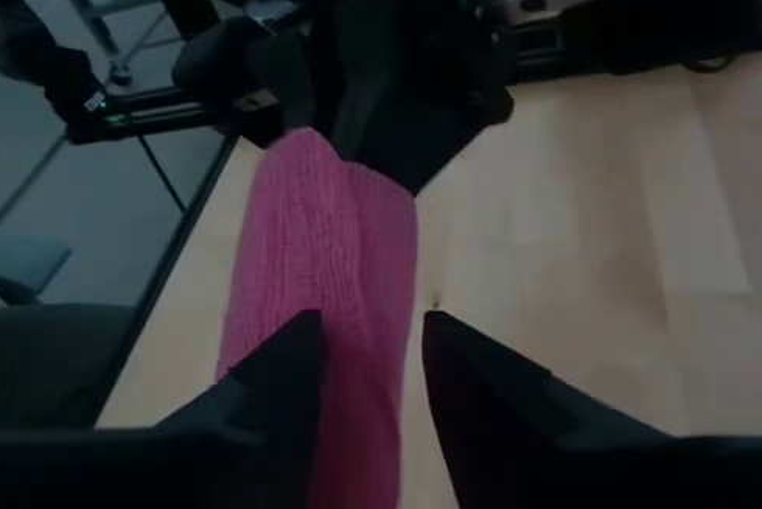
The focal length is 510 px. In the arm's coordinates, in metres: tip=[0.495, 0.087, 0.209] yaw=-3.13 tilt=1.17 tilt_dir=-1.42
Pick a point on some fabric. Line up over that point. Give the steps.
Fabric: at (328, 232)
Where the gripper would land: (370, 328)
Gap right in the image ≈ -0.006 m
Gap up in the image ≈ 0.019 m
Image right, in the arm's axes = (cos(yaw), sin(yaw)) = (cos(-3.13), sin(-3.13)) = (-1.000, -0.012)
Image up, in the arm's axes = (-sin(yaw), cos(yaw)) = (0.012, -1.000)
Move = gap right × image right + gap up × image up = -0.006 × (-1.000, -0.012) + 0.019 × (0.012, -1.000) = (0.006, -0.019) m
Goal = tip + move = (0.495, 0.087) + (0.006, -0.019) = (0.501, 0.068) m
Length of the move = √(0.006² + (-0.019)²) = 0.01992 m
Already lined up (within 0.02 m)? 0.01992 < 0.02, so yes
